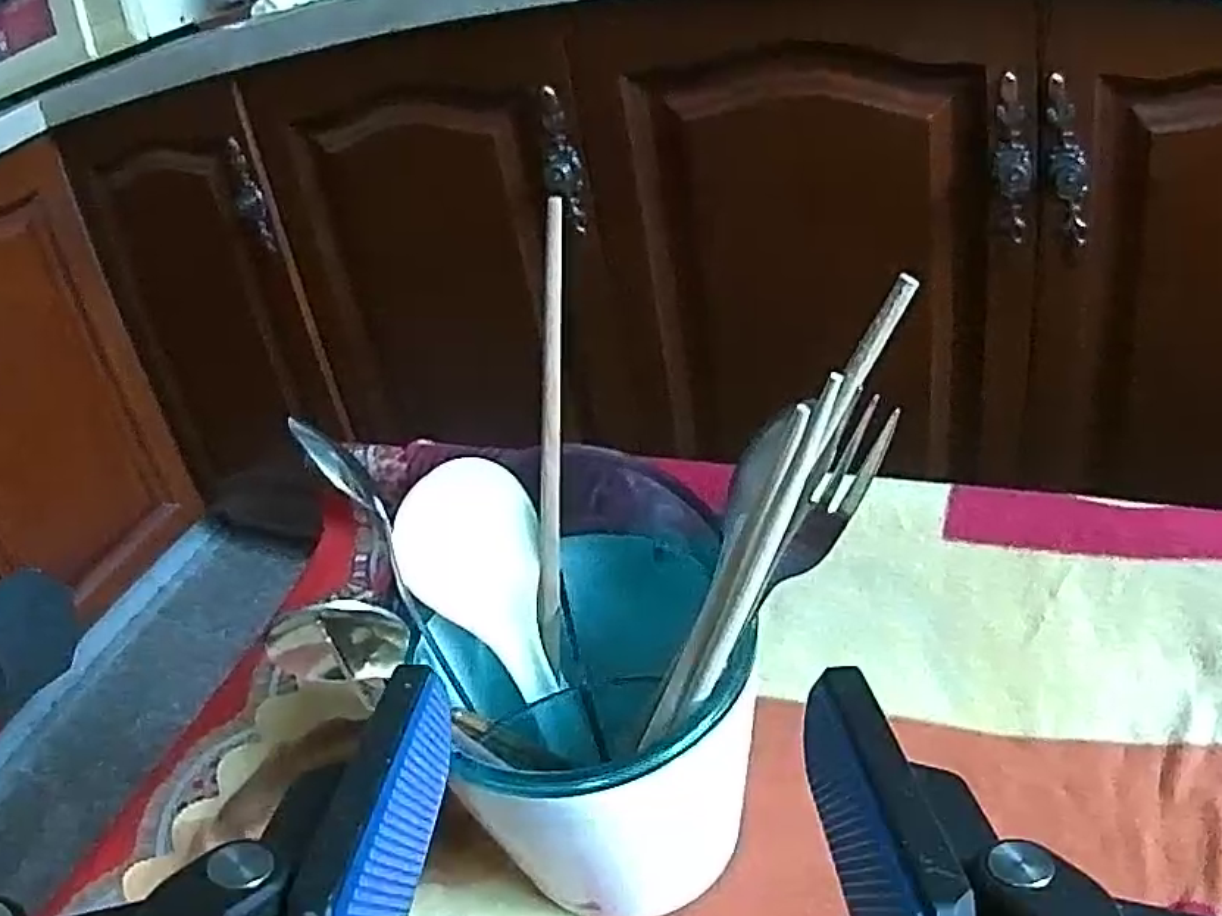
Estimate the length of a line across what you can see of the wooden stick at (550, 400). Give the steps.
Actual span ≈ 16.5 cm
Endpoints: (549, 663), (552, 196)
Span in the image = √((552 - 549)² + (663 - 196)²) = 467 px
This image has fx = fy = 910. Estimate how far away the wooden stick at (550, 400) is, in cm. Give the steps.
Depth = focal length × actual span / span in the image = 910 × 16.5 / 467 = 32.2 cm
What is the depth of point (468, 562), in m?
0.305
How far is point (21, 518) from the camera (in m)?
1.068
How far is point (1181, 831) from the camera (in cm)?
28.8
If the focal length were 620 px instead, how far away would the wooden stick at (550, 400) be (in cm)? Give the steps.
Depth = focal length × actual span / span in the image = 620 × 16.5 / 467 = 21.9 cm
